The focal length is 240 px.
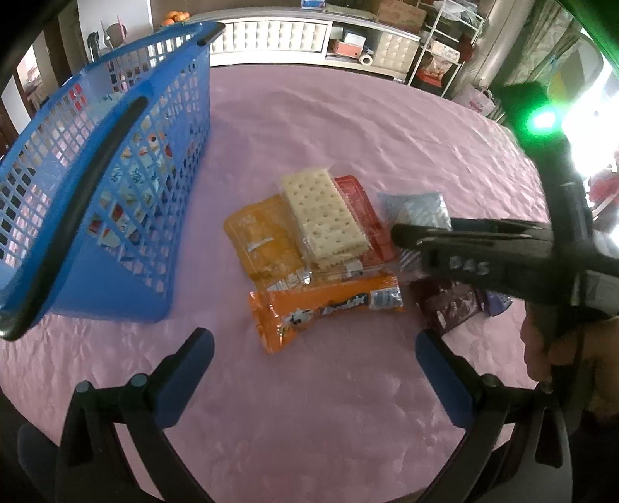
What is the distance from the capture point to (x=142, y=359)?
128 mm

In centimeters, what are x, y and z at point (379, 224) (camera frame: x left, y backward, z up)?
(-5.7, -19.5, 2.9)

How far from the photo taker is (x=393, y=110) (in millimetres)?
285

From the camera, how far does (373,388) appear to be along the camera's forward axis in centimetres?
14.6

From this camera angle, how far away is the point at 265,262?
16.5cm

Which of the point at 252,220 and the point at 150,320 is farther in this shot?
the point at 252,220

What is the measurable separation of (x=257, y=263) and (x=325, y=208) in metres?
0.063

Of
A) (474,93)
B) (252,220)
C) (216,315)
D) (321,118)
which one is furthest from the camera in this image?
(474,93)

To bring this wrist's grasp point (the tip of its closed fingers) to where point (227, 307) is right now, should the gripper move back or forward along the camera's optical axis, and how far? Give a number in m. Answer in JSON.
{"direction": "forward", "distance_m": 0.024}

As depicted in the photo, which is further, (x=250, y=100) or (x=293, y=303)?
(x=250, y=100)

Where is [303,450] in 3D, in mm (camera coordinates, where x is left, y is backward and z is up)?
(6, -123, -130)

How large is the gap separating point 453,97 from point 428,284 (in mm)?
1827

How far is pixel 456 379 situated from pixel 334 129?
0.859 feet

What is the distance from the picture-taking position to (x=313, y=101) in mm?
262

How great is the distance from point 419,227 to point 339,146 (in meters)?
0.127

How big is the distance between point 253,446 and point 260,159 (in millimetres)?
239

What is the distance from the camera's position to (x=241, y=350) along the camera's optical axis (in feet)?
0.475

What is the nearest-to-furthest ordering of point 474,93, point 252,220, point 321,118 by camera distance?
1. point 252,220
2. point 321,118
3. point 474,93

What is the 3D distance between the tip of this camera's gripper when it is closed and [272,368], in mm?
48

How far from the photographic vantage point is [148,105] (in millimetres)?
61

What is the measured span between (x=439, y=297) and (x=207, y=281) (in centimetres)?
18.1

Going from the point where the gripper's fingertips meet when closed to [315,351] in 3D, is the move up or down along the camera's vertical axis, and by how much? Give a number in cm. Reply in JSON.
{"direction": "down", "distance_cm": 2.7}

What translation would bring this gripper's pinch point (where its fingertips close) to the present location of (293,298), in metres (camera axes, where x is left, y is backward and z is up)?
(0.011, -0.004, 0.012)

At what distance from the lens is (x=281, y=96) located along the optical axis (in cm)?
25.9

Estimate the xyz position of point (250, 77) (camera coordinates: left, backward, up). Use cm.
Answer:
(9.6, -27.6, 27.8)

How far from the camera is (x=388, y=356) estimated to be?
0.157 meters
